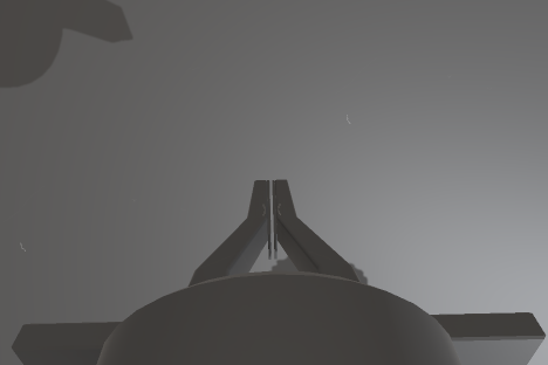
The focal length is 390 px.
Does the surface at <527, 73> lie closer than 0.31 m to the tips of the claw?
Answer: yes
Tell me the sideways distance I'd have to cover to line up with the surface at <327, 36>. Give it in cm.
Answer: right 3.1 cm
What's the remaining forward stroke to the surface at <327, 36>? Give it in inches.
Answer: roughly 4.0 in
